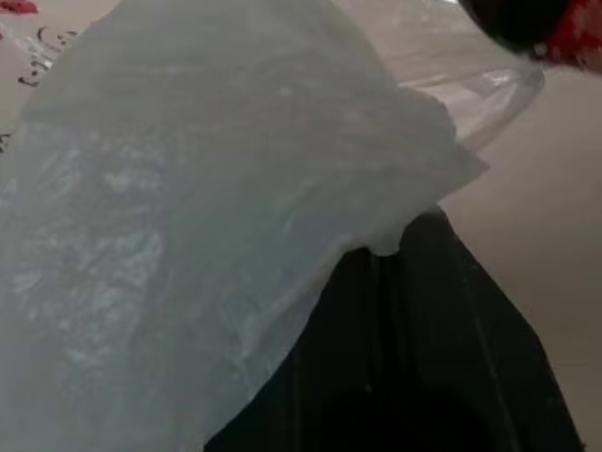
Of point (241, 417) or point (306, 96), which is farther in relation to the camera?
point (306, 96)

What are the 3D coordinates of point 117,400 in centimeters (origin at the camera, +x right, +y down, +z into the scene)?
(-1.8, 1.7, 6.8)

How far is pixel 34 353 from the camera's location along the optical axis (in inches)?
2.81

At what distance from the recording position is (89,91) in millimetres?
85

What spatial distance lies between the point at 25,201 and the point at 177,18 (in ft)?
0.114

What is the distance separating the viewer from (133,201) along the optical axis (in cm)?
7.3

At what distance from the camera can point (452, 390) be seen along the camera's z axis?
6.2 centimetres

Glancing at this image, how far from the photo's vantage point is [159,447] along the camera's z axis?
6.7 centimetres

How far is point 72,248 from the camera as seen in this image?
7.3 centimetres

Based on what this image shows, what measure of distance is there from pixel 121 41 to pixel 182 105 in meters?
0.019

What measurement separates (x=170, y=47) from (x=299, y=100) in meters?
0.021

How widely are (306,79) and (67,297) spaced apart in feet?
0.126

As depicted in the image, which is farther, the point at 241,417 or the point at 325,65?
the point at 325,65

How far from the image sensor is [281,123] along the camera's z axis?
80 millimetres

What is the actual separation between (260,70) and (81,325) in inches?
1.50

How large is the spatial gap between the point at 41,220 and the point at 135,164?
0.040ft

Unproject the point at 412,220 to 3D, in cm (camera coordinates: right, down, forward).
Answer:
(1.2, -0.1, 7.7)

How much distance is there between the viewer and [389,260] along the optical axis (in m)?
0.072

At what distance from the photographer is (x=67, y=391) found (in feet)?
0.227

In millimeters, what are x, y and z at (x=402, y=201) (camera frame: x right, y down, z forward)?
(11, -3, 78)
